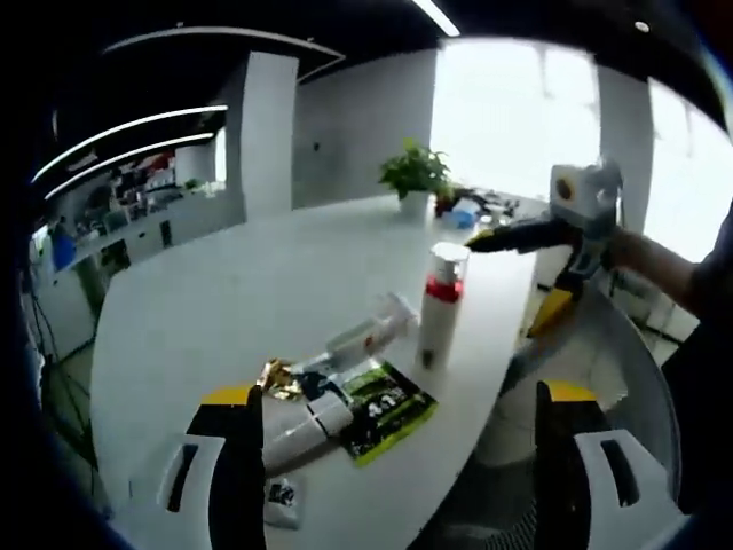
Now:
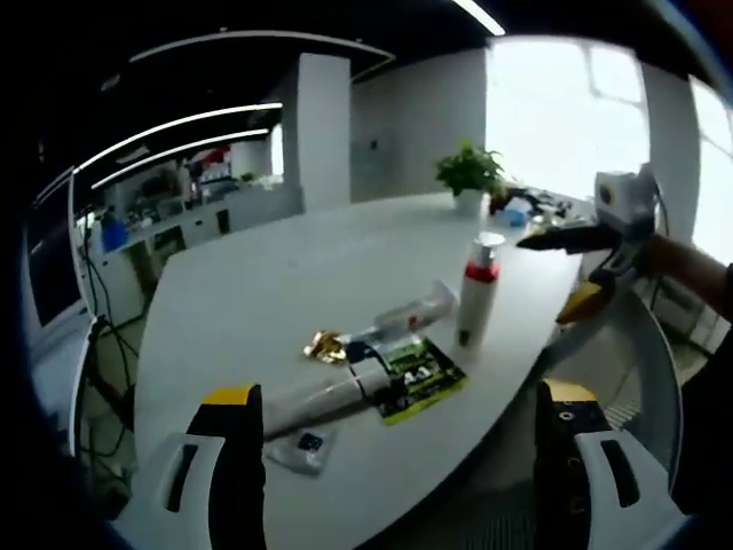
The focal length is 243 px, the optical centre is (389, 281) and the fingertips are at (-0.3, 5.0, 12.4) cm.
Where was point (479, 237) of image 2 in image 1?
[437, 249]
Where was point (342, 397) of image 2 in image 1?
[304, 441]
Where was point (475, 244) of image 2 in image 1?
[437, 258]
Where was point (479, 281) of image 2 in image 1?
[441, 300]
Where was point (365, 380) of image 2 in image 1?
[326, 419]
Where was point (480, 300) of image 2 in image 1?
[443, 319]
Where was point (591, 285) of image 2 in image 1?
[560, 292]
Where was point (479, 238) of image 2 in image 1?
[438, 250]
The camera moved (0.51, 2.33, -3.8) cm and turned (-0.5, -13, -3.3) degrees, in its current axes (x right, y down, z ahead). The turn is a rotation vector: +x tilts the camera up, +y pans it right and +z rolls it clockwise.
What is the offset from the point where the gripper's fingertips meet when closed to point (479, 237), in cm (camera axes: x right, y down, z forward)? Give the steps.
Same point in image 1: (437, 249)
Lens distortion: too large to triangulate
Estimated depth ≈ 26.7 cm
Right of the camera ≈ 10.5 cm
Down from the camera ≈ -5.1 cm
Offset = (right, down, depth) - fingertips = (10.5, -5.1, 26.7) - (-0.3, 5.0, 12.4) = (10.8, -10.1, 14.3) cm
Is that point where the fingertips would close? no
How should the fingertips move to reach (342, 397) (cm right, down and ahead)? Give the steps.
Same point in image 1: (304, 441)
Lens distortion: too large to triangulate
Estimated depth ≈ 23.7 cm
Right of the camera ≈ -5.0 cm
Down from the camera ≈ 12.4 cm
Offset = (right, down, depth) - fingertips = (-5.0, 12.4, 23.7) - (-0.3, 5.0, 12.4) = (-4.7, 7.4, 11.3) cm
Is that point where the fingertips would close? no
